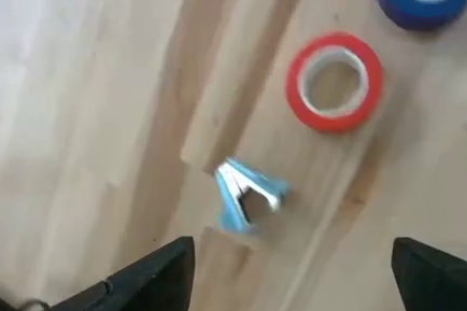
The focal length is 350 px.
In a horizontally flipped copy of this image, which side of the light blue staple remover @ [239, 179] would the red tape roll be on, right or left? Left
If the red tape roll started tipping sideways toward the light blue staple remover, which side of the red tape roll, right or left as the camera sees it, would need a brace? Left
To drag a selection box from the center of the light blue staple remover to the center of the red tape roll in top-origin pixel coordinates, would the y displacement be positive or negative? Negative
